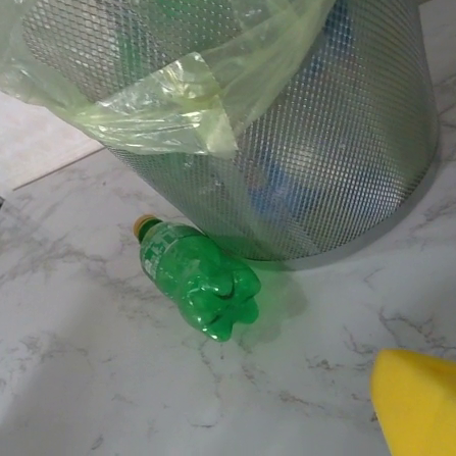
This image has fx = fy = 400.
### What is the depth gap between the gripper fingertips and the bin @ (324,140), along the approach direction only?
5.7 inches.

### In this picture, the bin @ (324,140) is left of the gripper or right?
Right.

